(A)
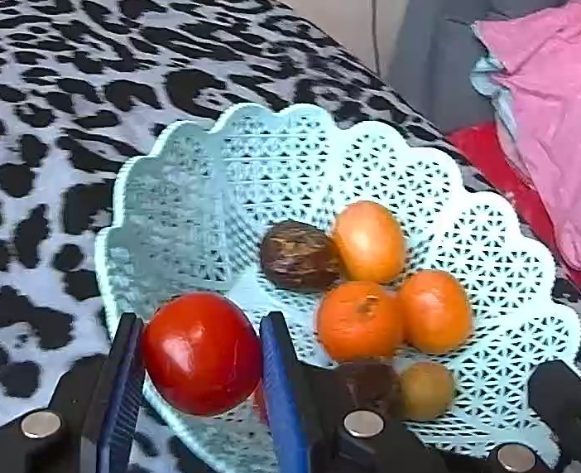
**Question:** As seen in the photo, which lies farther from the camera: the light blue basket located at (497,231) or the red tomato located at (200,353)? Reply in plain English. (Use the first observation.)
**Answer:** Probably the light blue basket.

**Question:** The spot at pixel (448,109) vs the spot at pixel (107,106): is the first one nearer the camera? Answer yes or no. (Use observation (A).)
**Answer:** No.

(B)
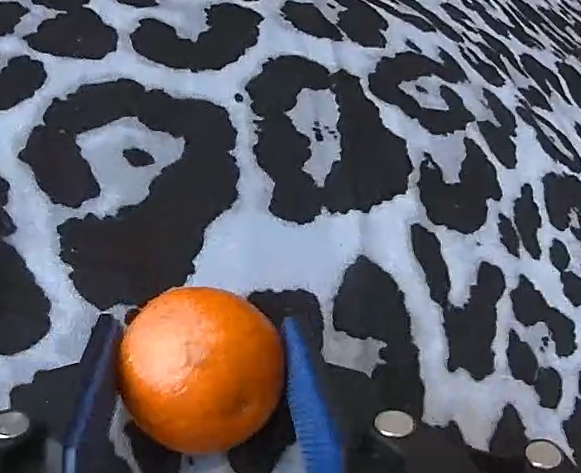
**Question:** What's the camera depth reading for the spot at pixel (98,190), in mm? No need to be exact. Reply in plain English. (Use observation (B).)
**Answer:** It's 144 millimeters away.

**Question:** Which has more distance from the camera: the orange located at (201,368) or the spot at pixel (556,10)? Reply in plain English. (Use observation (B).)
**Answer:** The farther one is the spot at pixel (556,10).

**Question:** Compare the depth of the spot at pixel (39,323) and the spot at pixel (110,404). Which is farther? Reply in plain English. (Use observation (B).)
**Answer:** My answer is the spot at pixel (39,323).

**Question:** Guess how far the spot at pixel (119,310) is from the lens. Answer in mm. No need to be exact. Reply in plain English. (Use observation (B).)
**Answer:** Close to 131 millimeters.

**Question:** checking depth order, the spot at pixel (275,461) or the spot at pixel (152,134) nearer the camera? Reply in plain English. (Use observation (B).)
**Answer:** The spot at pixel (275,461), by the look of it.

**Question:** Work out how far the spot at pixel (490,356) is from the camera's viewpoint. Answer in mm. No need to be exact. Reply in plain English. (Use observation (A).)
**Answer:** About 235 millimeters from the camera.

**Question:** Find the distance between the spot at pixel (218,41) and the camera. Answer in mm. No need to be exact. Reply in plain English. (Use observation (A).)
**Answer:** Its depth is about 425 millimeters.

